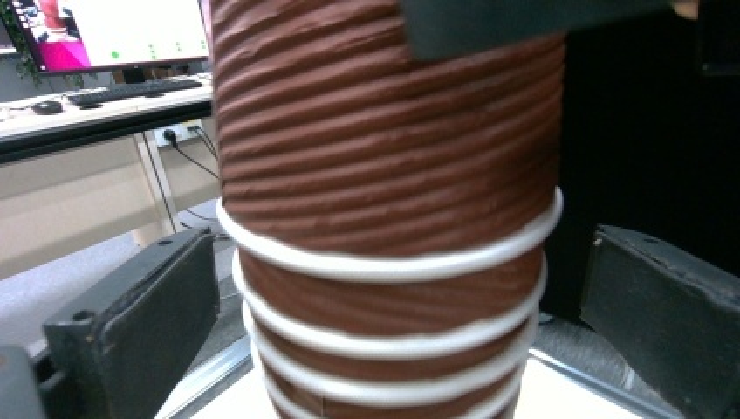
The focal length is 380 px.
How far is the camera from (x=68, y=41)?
51.83 inches

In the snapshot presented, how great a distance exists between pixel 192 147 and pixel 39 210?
48.9cm

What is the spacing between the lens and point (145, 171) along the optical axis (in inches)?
51.63

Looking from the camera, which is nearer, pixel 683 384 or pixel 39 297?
pixel 683 384

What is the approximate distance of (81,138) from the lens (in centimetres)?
75.6

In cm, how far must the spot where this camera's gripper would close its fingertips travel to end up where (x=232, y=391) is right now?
35.5

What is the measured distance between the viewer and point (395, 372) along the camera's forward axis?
0.078m

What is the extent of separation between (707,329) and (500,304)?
0.033 metres

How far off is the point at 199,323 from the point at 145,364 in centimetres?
1.9

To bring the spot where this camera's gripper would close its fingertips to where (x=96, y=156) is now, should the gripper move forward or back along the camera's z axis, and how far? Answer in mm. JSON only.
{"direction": "forward", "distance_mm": 1091}

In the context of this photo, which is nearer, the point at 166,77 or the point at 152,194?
the point at 152,194

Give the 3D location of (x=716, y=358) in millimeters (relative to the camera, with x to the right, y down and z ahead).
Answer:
(56, 24, 61)

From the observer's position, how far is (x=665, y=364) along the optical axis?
7.1cm

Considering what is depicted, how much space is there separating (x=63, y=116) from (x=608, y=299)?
136.5 cm

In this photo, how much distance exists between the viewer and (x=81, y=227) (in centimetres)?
124.5

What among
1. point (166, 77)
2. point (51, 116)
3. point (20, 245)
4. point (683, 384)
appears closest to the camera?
point (683, 384)

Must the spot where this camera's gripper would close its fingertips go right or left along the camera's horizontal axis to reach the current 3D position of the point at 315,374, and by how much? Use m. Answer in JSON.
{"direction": "left", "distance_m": 0.022}

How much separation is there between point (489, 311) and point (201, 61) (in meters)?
1.863

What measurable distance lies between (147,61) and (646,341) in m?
1.813

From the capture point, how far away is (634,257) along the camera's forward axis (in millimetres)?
75

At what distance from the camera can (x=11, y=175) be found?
108.0 cm

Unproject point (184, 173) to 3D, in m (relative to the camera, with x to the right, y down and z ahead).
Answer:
(-0.692, -0.135, 1.405)

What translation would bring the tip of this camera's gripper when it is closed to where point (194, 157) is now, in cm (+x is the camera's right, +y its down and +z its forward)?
(-65.9, -20.0, 128.4)

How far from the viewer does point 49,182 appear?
1146mm

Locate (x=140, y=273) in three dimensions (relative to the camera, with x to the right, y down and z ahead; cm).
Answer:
(-4.3, 1.2, 7.0)

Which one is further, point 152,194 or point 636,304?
point 152,194

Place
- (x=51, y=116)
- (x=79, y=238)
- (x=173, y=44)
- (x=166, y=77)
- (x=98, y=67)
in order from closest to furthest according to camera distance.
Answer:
1. (x=51, y=116)
2. (x=79, y=238)
3. (x=98, y=67)
4. (x=173, y=44)
5. (x=166, y=77)
